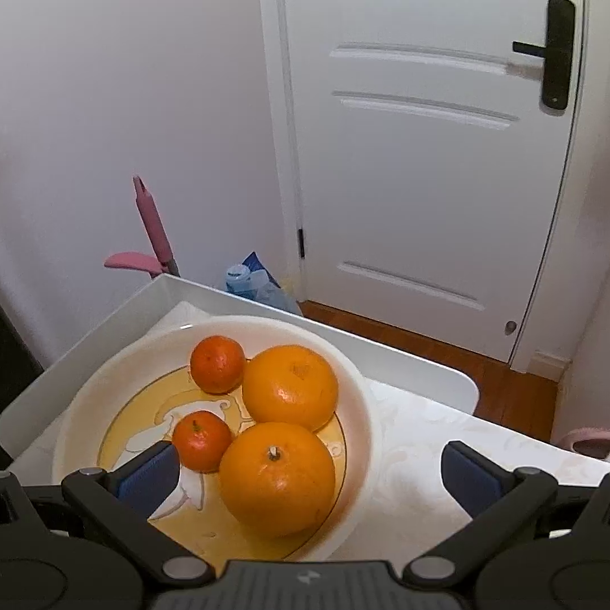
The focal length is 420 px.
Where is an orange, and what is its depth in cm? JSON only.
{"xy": [277, 474], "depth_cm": 19.2}
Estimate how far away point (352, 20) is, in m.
0.815
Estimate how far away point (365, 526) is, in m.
0.220
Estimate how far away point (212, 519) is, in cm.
22.1
